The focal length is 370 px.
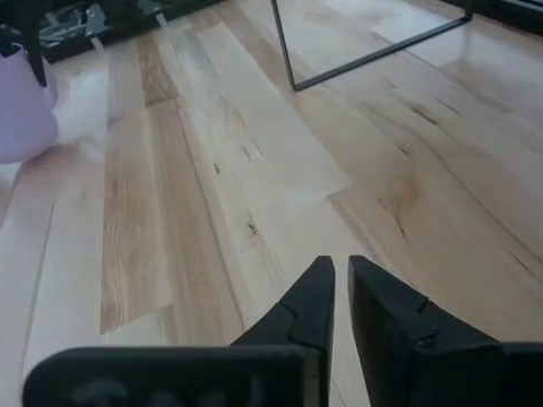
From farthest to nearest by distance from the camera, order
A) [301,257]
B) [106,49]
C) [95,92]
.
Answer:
[106,49]
[95,92]
[301,257]

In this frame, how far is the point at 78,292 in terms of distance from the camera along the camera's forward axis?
244 millimetres

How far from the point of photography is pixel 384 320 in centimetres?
6.8

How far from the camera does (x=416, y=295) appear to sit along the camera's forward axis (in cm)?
7.5

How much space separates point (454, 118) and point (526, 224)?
0.351 feet

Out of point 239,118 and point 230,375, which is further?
point 239,118

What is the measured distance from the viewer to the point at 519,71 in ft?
0.913

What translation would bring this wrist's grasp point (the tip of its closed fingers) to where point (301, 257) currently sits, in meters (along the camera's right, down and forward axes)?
(-0.003, 0.012, 0.106)

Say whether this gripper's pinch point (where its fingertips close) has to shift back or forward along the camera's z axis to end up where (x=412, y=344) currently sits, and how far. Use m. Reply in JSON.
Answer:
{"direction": "back", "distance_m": 0.051}

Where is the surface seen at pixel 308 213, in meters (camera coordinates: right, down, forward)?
(0.024, 0.006, 0.237)

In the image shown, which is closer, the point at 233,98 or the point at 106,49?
the point at 233,98

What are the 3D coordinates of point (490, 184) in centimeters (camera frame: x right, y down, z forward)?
(13.2, -1.1, 21.0)

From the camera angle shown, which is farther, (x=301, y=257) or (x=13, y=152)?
(x=13, y=152)

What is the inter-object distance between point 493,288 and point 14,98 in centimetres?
39.6

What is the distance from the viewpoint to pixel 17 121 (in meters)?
0.348

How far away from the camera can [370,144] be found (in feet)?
0.877

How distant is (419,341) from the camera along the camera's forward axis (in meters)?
0.057

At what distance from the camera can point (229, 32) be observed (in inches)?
20.27

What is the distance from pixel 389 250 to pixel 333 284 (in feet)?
0.418

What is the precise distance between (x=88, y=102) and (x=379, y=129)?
1.196 ft

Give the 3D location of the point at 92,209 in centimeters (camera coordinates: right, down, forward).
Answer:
(-14.2, 0.5, 30.4)

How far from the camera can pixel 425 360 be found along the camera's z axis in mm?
52

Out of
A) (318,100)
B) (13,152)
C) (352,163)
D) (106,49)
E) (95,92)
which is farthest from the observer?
(106,49)

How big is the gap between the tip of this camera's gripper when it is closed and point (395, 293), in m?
0.032

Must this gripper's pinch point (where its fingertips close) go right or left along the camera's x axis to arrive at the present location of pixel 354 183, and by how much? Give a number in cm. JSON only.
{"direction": "right", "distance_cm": 3.6}

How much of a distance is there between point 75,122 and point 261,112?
0.234m

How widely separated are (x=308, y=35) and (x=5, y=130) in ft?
1.064
